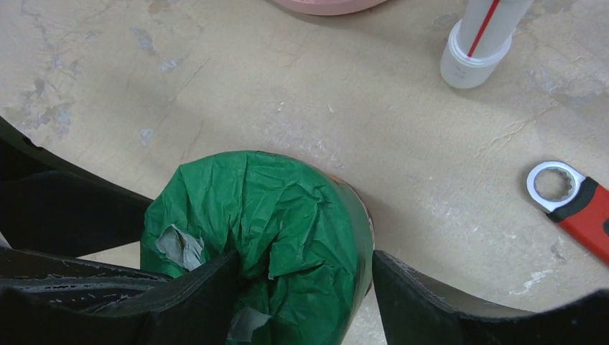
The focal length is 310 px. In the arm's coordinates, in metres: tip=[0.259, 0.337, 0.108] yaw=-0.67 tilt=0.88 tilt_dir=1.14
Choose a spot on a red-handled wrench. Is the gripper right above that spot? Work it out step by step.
Red-handled wrench: pixel (578, 211)
Spot straight below the gripper: (305, 253)
Error right in the image ≈ 0.150 m
Error up in the image ≈ 0.018 m
Image right, in the arm's axes = (cos(yaw), sin(yaw)) = (cos(-0.67), sin(-0.67)) = (0.784, -0.621)
Image up, in the arm's axes = (-sin(yaw), cos(yaw)) = (0.621, 0.784)
Move = error right · image right + error up · image up = 0.150 · (0.784, -0.621) + 0.018 · (0.621, 0.784) = (0.129, -0.079) m
New position = tip + move = (0.259, 0.337) + (0.129, -0.079) = (0.388, 0.258) m
Length of the move = √(0.129² + (-0.079)²) = 0.151 m
Lined up (within 0.02 m)? 0.151 ≥ 0.02, so no
